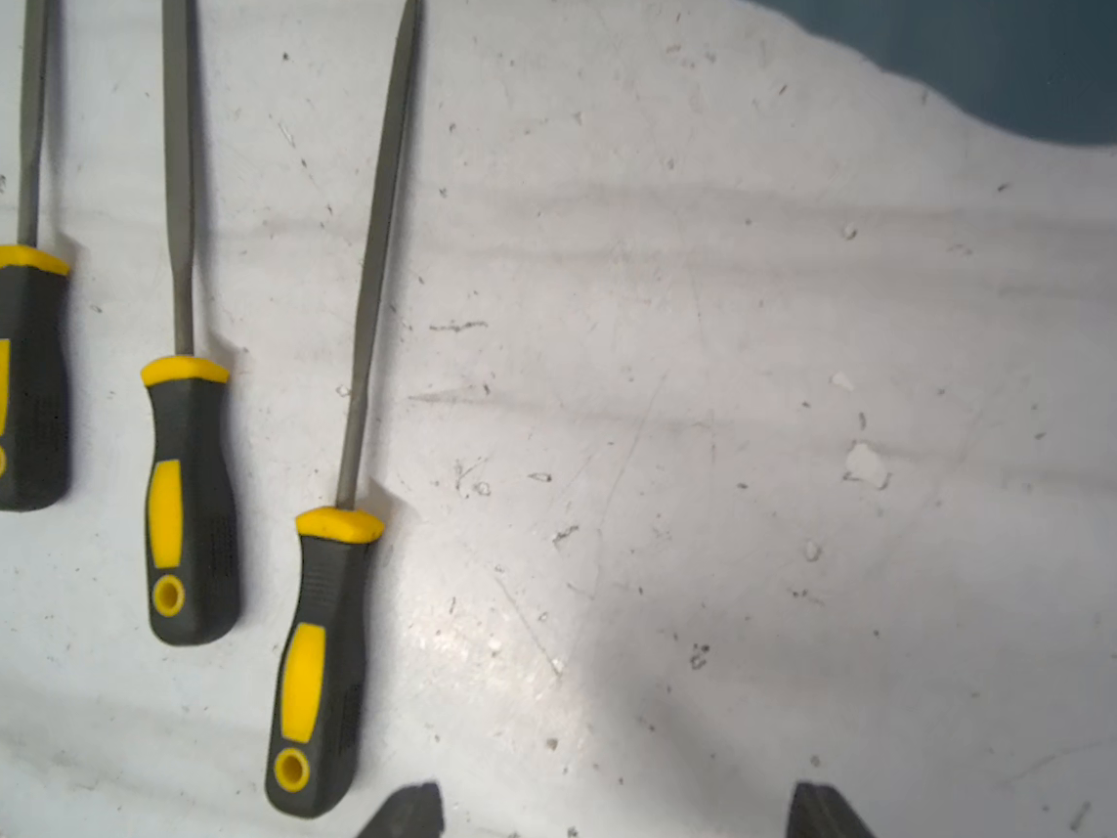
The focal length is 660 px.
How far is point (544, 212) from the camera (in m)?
0.143
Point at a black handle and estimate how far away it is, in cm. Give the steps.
Position in the image: (24, 364)
Endpoints: (21, 245), (21, 510)
Size in the image = 510 - 245 = 265 px
Physical size: about 6.0 cm
Depth = focal length * physical size / size in the image = 660 * 6.0 / 265 = 14.9 cm
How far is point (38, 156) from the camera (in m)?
0.170
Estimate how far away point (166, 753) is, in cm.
15.9
